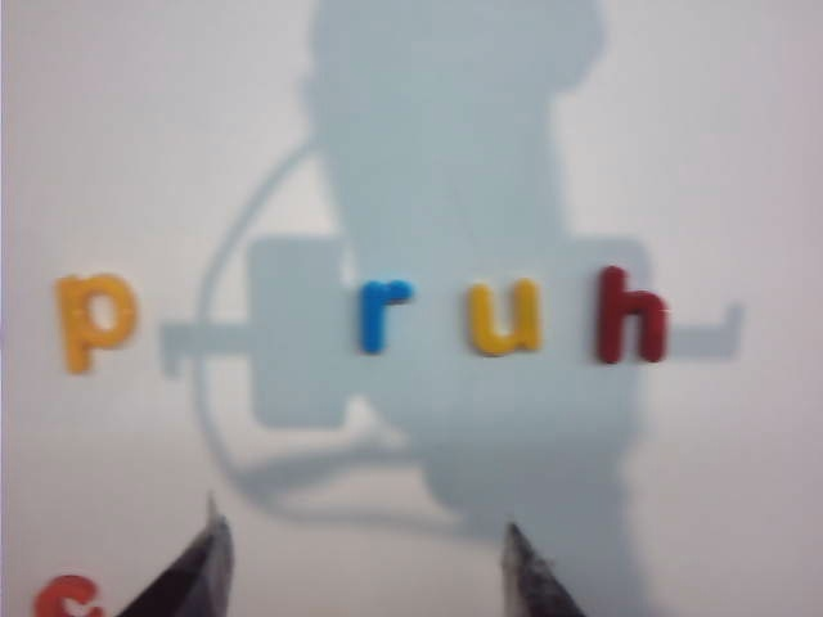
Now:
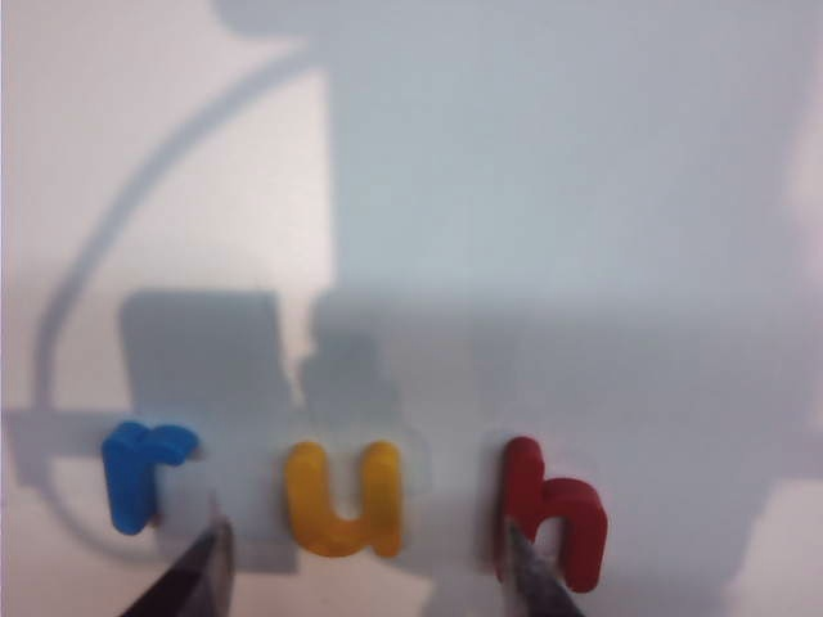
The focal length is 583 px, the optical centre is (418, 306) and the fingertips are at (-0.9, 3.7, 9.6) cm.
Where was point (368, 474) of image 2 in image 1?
[518, 296]
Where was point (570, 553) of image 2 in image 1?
[644, 337]
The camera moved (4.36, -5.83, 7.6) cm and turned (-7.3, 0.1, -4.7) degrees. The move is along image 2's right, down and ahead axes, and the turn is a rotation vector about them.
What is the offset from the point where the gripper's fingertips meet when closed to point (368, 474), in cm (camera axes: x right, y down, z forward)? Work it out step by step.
In image 1: (518, 296)
Lens distortion: small
Corrected for the turn = (518, 296) rotated by (7.3, -0.1, 4.7) degrees = (521, 230)
Disparity in y = 230 - 474 = -244 px
Pixels from centre = 230 - 306 = -76 px
Depth = (focal length * move down - pixels from centre * move ahead) / disparity = (583 * (-5.83) - (-76) * 7.6) / (-244) = (-3398.89 - (-577.6)) / (-244) = -2821.29 / (-244) = 11.6 cm
Right of the camera = (x - centre x) * depth / focal length = (368 - 418) * 11.6 / 583 = -1.0 cm
Down from the camera = (y - centre y) * depth / focal length = (474 - 306) * 11.6 / 583 = 3.3 cm
From the fingertips = (right, down, depth) - fingertips = (-1.0, 3.3, 11.6) - (-0.9, 3.7, 9.6) = (-0.1, -0.4, 2.0) cm
Would the fingertips close on that exact spot? no
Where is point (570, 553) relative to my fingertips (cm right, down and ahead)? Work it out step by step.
In image 1: (644, 337)
Lens distortion: small
Corrected for the turn = (644, 337) rotated by (7.3, -0.1, 4.7) degrees = (642, 281)
Disparity in y = 281 - 553 = -272 px
Pixels from centre = 281 - 306 = -25 px
Depth = (focal length * move down - pixels from centre * move ahead) / disparity = (583 * (-5.83) - (-25) * 7.6) / (-272) = (-3398.89 - (-190)) / (-272) = -3208.89 / (-272) = 11.8 cm
Right of the camera = (x - centre x) * depth / focal length = (570 - 418) * 11.8 / 583 = 3.1 cm
Down from the camera = (y - centre y) * depth / focal length = (553 - 306) * 11.8 / 583 = 5.0 cm
From the fingertips = (right, down, depth) - fingertips = (3.1, 5.0, 11.8) - (-0.9, 3.7, 9.6) = (4.0, 1.3, 2.2) cm
Would the fingertips close on that exact spot? no
